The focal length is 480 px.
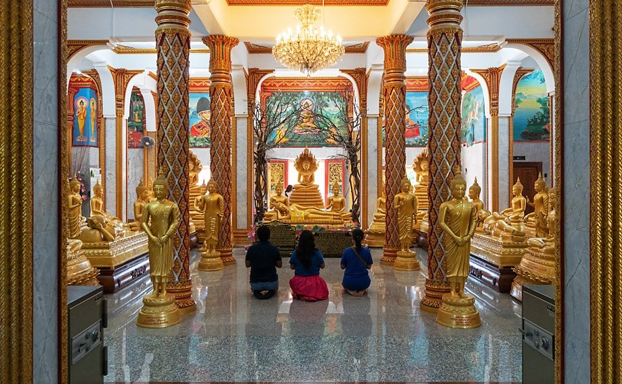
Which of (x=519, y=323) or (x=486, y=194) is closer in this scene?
(x=519, y=323)

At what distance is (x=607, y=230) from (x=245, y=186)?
37.7 ft

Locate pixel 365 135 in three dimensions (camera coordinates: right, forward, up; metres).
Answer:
(1.59, 13.92, 1.64)

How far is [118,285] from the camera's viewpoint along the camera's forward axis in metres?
7.63

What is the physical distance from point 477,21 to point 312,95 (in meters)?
8.72

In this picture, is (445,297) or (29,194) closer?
(29,194)

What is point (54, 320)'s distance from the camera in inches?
100

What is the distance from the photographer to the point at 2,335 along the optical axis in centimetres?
221

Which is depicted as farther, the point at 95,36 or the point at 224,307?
the point at 95,36

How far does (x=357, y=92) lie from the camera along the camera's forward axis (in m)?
14.2

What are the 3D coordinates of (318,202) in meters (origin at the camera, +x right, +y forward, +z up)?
(0.22, 13.29, -0.28)

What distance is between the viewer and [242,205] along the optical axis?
13188 mm

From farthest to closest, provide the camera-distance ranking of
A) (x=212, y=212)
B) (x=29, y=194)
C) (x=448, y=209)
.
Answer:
(x=212, y=212) > (x=448, y=209) > (x=29, y=194)

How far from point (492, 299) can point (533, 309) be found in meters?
4.18

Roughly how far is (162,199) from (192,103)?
13.5m

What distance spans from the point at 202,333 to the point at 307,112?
12481mm

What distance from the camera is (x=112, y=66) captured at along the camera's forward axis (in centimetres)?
1376

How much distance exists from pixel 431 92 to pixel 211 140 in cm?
496

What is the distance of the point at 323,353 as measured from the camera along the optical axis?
473 centimetres

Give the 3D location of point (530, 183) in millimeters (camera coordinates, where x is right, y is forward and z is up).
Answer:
(7691, 16766, 309)

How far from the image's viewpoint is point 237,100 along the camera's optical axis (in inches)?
522

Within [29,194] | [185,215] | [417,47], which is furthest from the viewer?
[417,47]

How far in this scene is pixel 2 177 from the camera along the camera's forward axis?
220 cm
